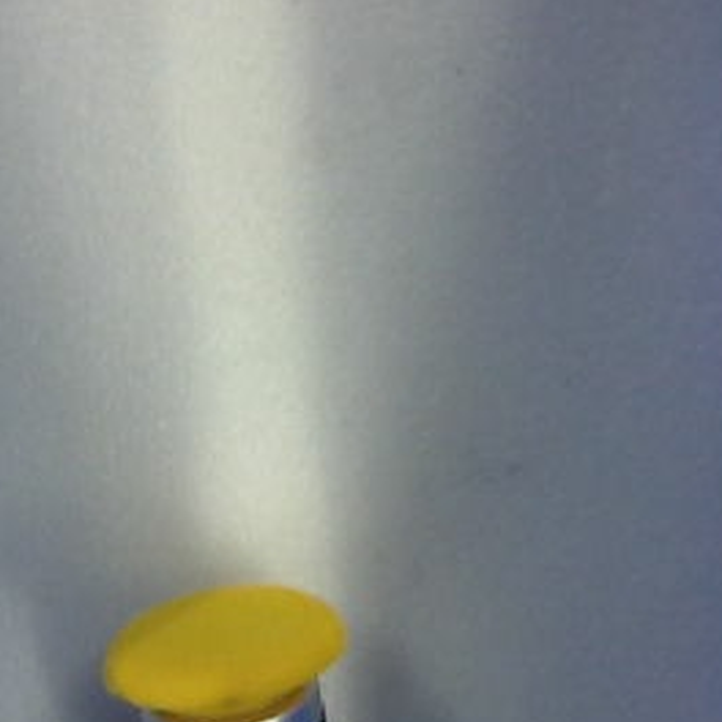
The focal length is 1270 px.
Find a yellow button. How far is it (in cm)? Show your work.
Pixel: (222, 657)
Edge pixels: (108, 656), (335, 656)
Size in pixels = 335 - 108 = 227 px
Actual size ≈ 3.6 cm
Depth = focal length × actual size / size in pixels = 1270 × 3.6 / 227 = 20.1 cm
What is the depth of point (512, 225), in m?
0.21
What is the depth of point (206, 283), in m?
0.21
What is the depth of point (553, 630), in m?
0.23
